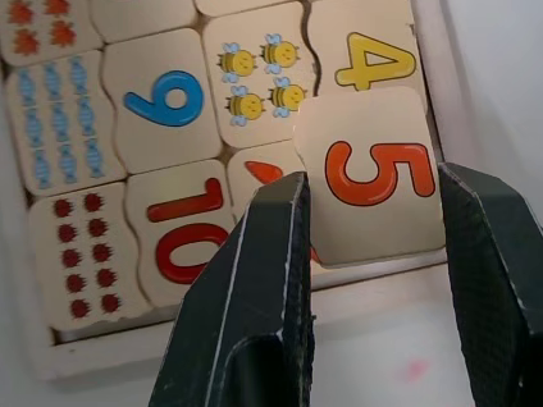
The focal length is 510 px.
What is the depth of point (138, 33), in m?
0.14
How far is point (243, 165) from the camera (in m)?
0.14
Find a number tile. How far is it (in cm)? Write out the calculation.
Position in the image: (364, 142)
Edges: (355, 94), (383, 258)
Apparent size = √((383 − 355)² + (258 − 94)²) = 166 px
Actual size ≈ 3.4 cm
Depth = focal length × actual size ÷ apparent size = 510 × 3.4 ÷ 166 = 10.4 cm
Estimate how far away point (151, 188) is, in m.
0.14
